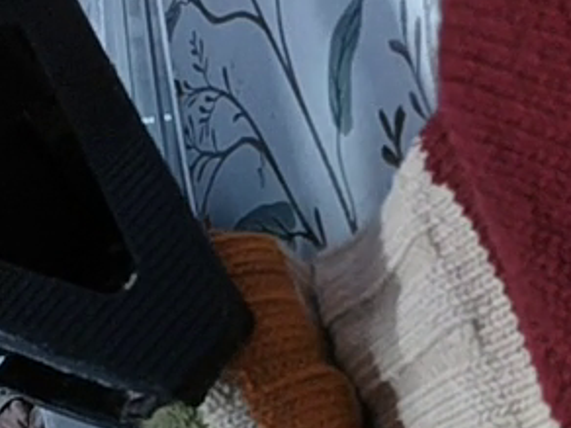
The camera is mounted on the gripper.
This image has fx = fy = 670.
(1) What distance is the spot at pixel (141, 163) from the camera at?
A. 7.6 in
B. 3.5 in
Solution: B
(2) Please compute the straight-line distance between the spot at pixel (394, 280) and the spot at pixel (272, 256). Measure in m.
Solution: 0.020 m.
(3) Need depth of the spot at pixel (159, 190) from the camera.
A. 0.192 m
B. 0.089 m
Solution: B
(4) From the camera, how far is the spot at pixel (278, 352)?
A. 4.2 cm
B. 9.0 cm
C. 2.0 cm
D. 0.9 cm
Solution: B
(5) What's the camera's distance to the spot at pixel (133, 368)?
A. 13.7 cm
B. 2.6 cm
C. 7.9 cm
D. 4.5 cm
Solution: C
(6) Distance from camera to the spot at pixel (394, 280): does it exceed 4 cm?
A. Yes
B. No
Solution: A
